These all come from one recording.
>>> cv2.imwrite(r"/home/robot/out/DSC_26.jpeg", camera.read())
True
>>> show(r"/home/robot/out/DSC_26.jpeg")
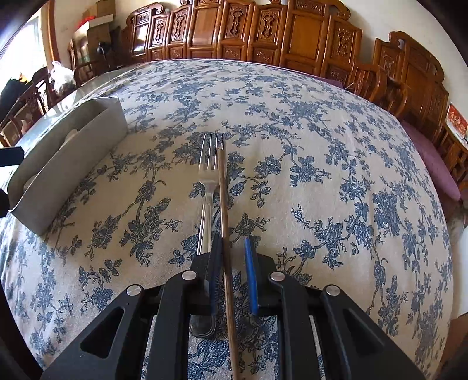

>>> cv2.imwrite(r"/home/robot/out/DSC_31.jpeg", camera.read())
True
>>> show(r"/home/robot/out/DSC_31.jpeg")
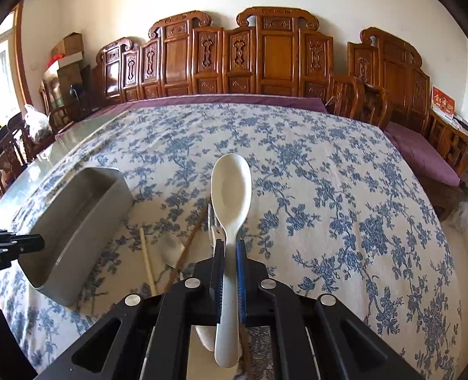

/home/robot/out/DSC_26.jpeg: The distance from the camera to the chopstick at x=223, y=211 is 142 mm.
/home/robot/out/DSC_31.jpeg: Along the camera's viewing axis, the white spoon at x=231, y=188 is 152 mm out.
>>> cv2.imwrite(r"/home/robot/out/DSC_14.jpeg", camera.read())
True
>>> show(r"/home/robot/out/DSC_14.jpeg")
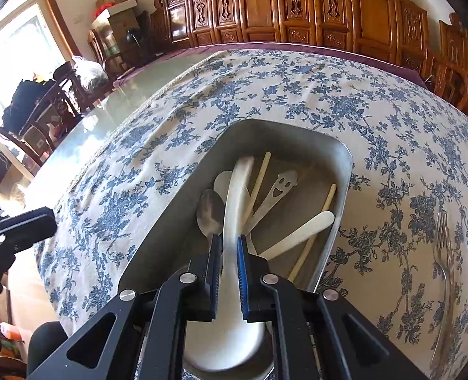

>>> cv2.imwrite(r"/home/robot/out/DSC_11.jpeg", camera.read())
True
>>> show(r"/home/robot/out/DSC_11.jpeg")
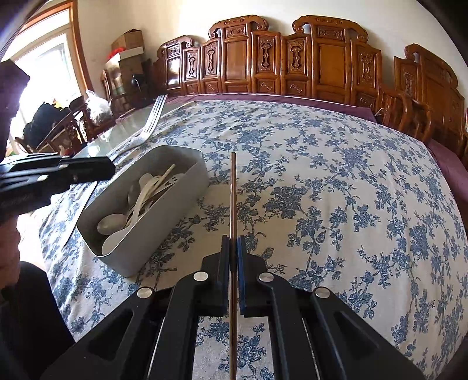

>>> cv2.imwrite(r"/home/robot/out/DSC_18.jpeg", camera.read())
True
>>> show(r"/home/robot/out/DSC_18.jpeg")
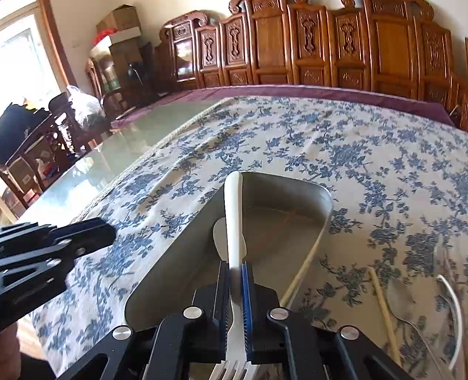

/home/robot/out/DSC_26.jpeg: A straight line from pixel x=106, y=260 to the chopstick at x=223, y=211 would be 109 mm long.
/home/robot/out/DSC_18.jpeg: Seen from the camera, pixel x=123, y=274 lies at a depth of 252 mm.
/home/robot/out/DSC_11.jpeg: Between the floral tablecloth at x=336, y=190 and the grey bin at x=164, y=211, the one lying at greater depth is the floral tablecloth.
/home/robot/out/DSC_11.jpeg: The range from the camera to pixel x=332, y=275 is 160 mm.
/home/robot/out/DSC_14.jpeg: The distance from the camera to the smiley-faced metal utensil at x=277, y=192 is 192 mm.
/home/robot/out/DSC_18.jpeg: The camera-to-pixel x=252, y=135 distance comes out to 469 mm.
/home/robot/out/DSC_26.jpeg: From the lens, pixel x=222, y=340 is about 90 mm away.
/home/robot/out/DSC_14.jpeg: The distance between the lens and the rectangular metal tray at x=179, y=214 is 160 mm.
